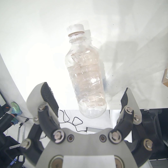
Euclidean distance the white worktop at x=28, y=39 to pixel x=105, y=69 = 21 cm
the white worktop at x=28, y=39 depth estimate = 19 cm
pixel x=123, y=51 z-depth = 15 cm
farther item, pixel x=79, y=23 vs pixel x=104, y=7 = Pixel x=79, y=23
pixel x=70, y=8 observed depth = 14 cm
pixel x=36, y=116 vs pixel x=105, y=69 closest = Pixel x=36, y=116
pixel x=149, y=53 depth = 14 cm
